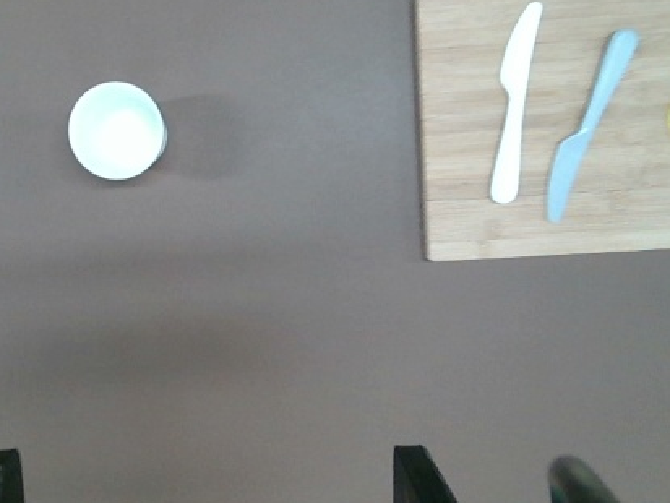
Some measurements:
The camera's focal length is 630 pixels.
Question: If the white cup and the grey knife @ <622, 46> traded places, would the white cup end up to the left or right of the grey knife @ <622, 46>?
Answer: right

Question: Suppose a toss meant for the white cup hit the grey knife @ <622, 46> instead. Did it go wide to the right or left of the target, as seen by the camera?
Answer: right

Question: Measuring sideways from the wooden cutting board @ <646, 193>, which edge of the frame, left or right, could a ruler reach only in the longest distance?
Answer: left

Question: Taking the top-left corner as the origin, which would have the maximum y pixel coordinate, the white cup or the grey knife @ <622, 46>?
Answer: the white cup

